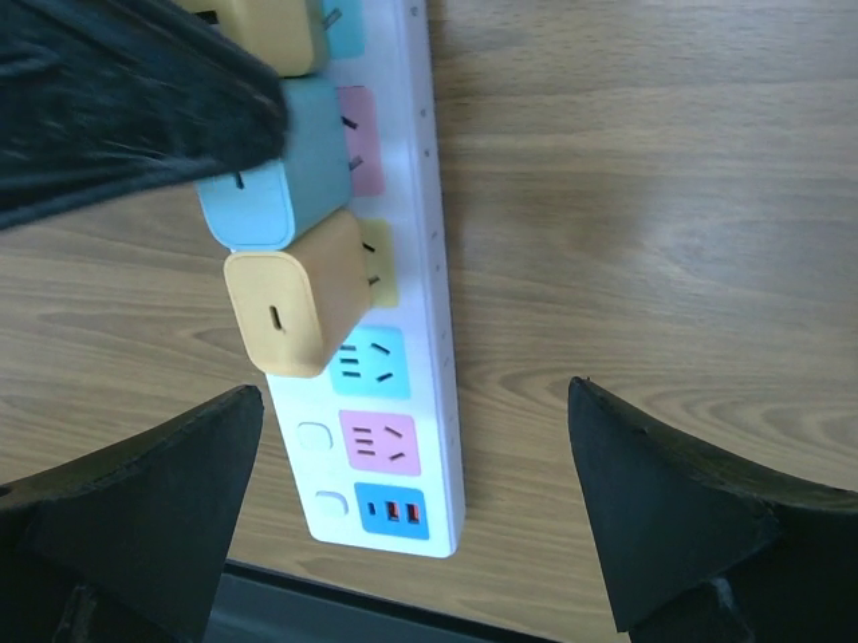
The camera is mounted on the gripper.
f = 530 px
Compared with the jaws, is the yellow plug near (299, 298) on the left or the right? left
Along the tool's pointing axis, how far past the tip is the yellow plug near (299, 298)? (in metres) 0.022
